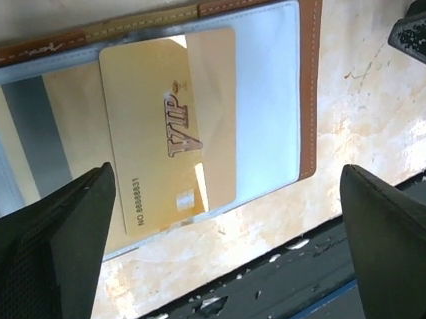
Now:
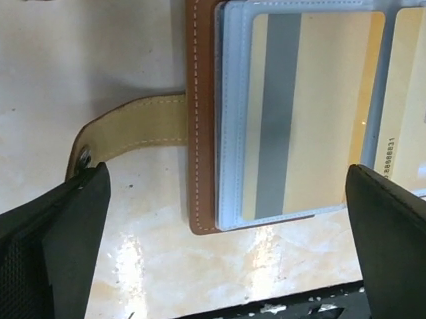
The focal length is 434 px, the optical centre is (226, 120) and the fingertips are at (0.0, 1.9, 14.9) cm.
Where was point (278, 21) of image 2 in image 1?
[17, 88]
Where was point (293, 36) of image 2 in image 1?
[42, 98]
